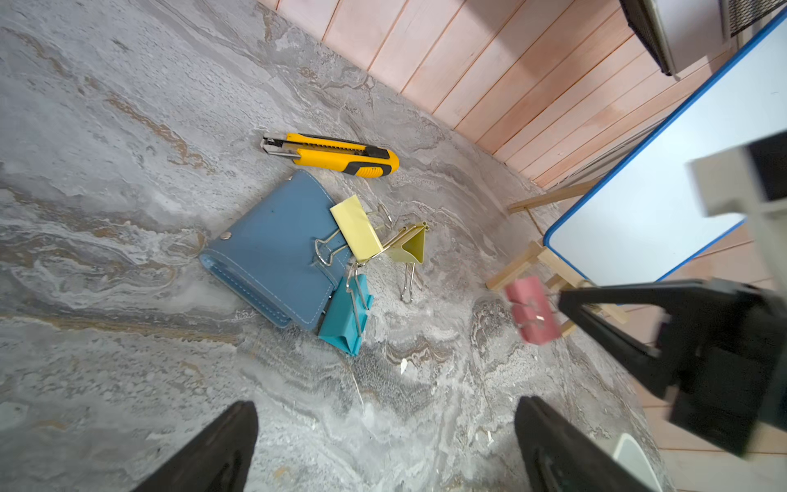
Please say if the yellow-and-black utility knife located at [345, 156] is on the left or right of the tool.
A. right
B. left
B

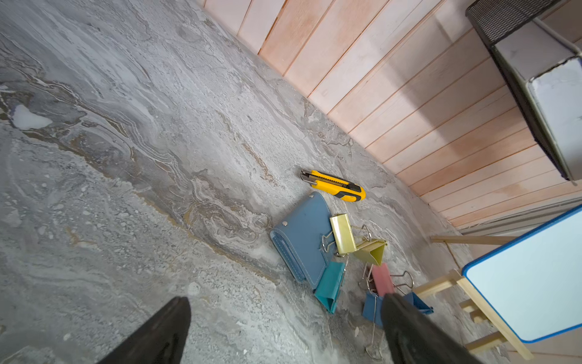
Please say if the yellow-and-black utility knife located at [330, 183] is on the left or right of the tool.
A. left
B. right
B

